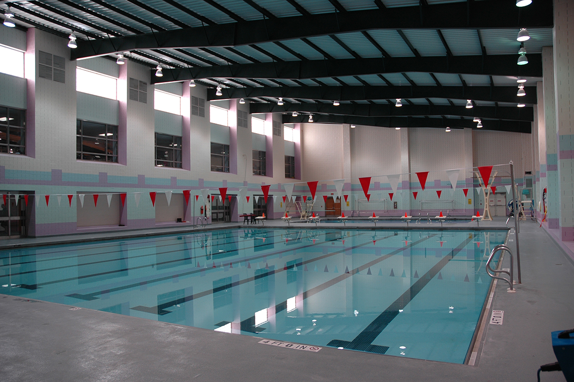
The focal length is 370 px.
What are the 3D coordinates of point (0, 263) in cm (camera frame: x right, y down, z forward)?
(-726, 183, 935)

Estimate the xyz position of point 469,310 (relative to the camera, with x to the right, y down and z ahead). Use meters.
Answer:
(2.37, 1.55, 4.79)

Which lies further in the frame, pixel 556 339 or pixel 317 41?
pixel 317 41

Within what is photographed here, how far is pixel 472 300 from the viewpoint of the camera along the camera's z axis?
17.2ft

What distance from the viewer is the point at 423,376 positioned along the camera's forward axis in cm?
249

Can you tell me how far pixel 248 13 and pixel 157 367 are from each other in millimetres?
9811

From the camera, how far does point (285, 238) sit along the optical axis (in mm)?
14750

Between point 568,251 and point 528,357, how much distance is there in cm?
559

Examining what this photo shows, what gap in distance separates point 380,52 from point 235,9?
4830 mm

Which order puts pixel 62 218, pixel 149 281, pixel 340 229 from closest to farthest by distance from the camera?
pixel 149 281, pixel 62 218, pixel 340 229

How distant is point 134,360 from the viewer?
2896 mm

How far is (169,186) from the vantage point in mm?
18766

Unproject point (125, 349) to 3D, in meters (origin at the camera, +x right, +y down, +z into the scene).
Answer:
(-1.38, 1.35, 3.14)

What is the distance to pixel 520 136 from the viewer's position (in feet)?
75.2

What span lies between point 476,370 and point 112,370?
261cm

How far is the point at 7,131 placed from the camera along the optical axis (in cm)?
1330

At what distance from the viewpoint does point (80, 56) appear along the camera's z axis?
563 inches

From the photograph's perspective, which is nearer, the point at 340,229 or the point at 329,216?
the point at 340,229

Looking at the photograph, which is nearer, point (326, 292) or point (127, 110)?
point (326, 292)

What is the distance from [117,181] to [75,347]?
14.5 metres

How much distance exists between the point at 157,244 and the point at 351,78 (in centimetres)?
993

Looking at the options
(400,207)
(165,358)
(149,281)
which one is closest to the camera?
(165,358)

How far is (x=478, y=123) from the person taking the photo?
21562 millimetres
